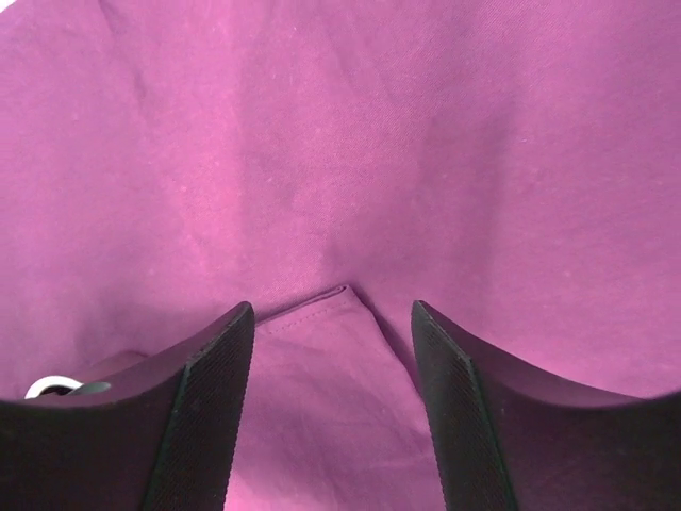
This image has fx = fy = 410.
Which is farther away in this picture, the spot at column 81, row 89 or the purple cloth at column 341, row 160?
spot at column 81, row 89
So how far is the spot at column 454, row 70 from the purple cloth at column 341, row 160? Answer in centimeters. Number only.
5.7
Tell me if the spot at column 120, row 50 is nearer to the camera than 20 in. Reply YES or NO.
YES.
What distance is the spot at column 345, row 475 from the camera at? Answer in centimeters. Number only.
21.9
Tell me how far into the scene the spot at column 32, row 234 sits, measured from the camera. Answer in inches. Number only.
9.4
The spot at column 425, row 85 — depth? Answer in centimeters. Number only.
16.3
